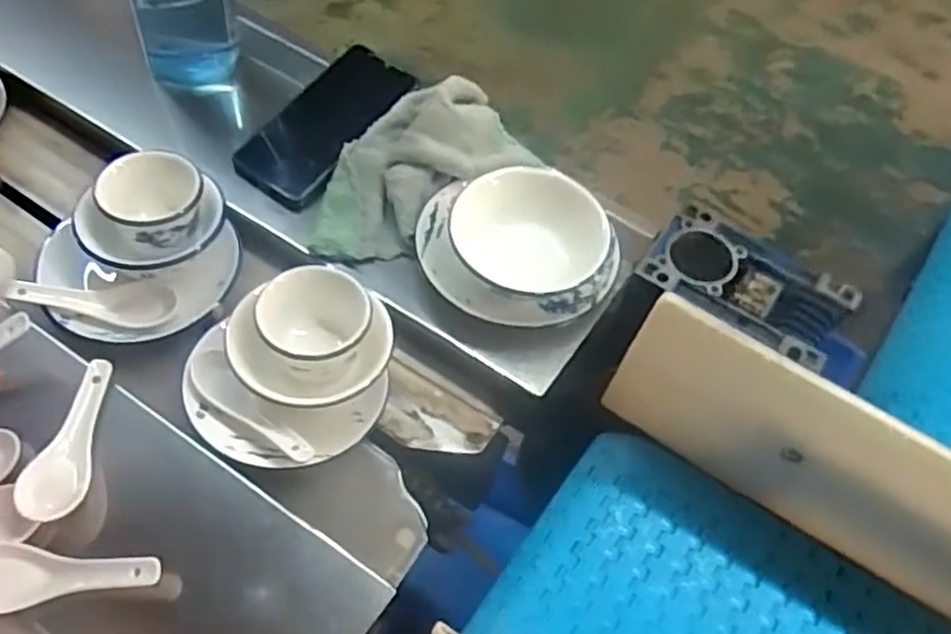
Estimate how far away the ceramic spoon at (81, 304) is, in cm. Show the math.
Opposite edges: (6, 298), (176, 297)
Physical size across the view ≈ 12.8 cm
Size in the image = sqrt((176 - 6)^2 + (298 - 297)^2) = 170 px
Focal length ≈ 730 px
Depth = focal length * physical size / size in the image = 730 * 12.8 / 170 = 55.0 cm
